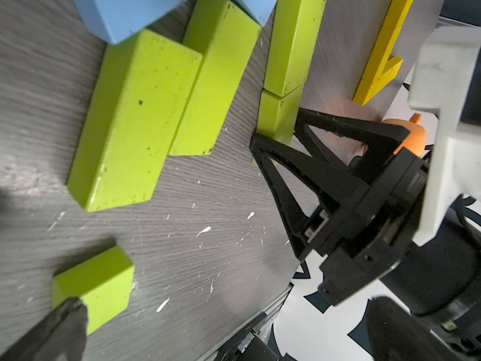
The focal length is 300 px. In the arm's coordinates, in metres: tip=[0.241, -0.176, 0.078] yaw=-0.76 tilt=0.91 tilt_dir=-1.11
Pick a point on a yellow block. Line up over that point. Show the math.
Yellow block: pixel (382, 65)
Spot straight below the gripper: (104, 204)
Error right in the picture ≈ 0.350 m
Error up in the picture ≈ -0.073 m, after correcting for the viewing angle (in raw pixels, the point is above the landing spot)
Picture right, in the arm's axes = (cos(yaw), sin(yaw)) = (cos(-0.76), sin(-0.76)) = (0.725, -0.689)
Picture up, in the arm's axes = (-sin(yaw), cos(yaw)) = (0.689, 0.725)
Move = error right · picture right + error up · picture up = 0.350 · (0.725, -0.689) + (-0.073) · (0.689, 0.725) = (0.203, -0.294) m
Target = tip + move = (0.241, -0.176) + (0.203, -0.294) = (0.444, -0.470) m
Distance to move = √(0.203² + (-0.294)²) = 0.357 m
Lined up to begin with (within 0.02 m)? 0.357 ≥ 0.02, so no
